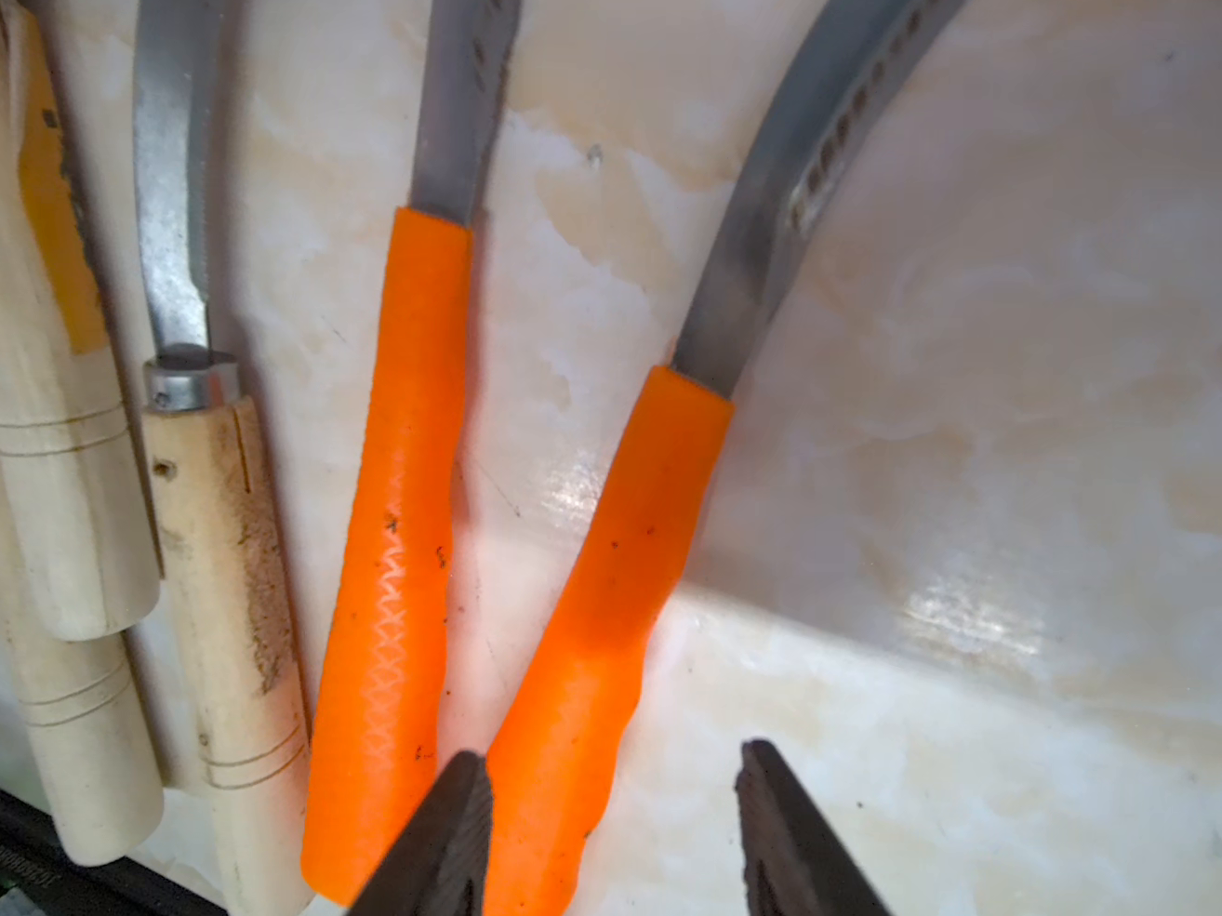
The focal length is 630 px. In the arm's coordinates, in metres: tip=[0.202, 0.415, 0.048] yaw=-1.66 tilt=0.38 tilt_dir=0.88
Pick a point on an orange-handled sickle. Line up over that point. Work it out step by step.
Orange-handled sickle: at (372, 776)
Where the gripper would land: (675, 654)
Offset right in the picture ≈ -0.063 m
Offset up in the picture ≈ -0.030 m
Picture right, in the arm's axes = (cos(yaw), sin(yaw)) = (cos(-1.66), sin(-1.66)) = (-0.089, -0.996)
Picture up, in the arm's axes = (-sin(yaw), cos(yaw)) = (0.996, -0.089)
Move = offset right × picture right + offset up × picture up = -0.063 × (-0.089, -0.996) + (-0.030) × (0.996, -0.089) = (-0.024, 0.065) m
Target = tip + move = (0.202, 0.415) + (-0.024, 0.065) = (0.178, 0.480) m
Length of the move = √((-0.024)² + 0.065²) = 0.069 m
Lined up already (within 0.02 m)? 0.069 ≥ 0.02, so no
